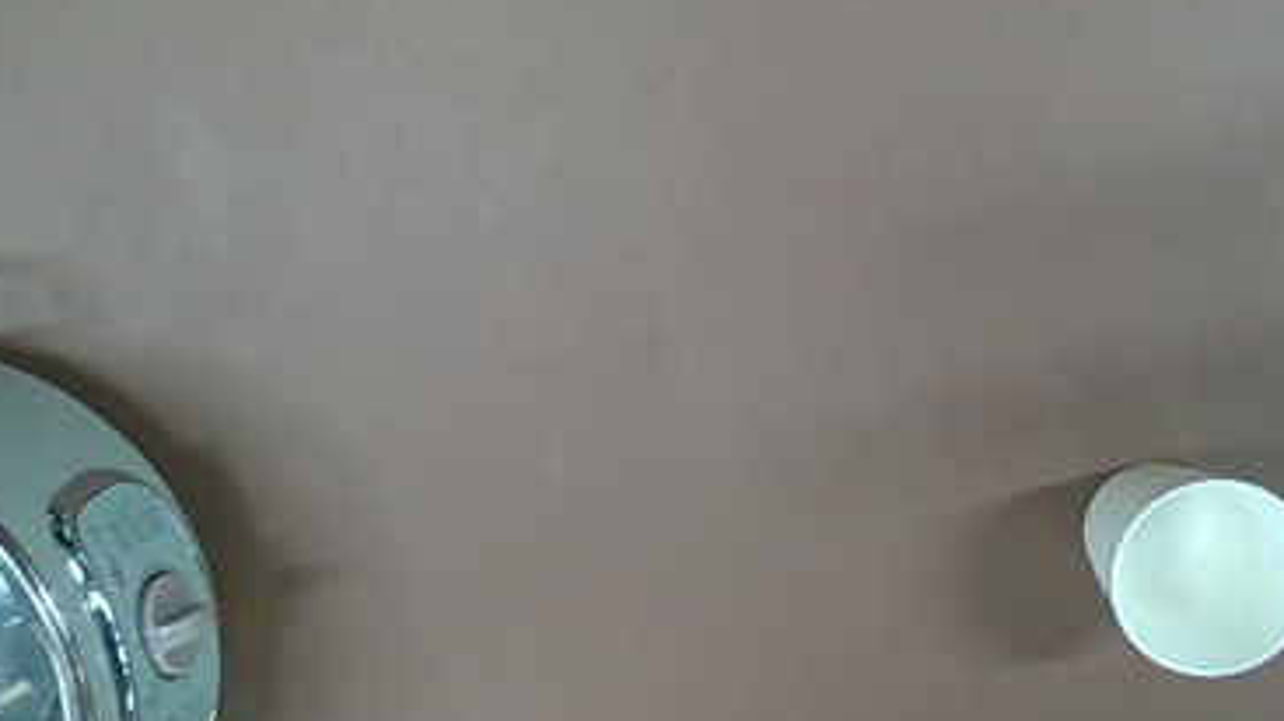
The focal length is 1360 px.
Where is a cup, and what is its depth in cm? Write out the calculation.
Pixel: (1205, 561)
Endpoints: (1174, 671), (1218, 476)
Apparent size = √((1218 − 1174)² + (671 − 476)²) = 200 px
True size ≈ 7.7 cm
Distance = focal length × true size / apparent size = 1360 × 7.7 / 200 = 52.4 cm
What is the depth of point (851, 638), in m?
0.60
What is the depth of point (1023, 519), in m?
0.59
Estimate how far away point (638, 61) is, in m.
0.56
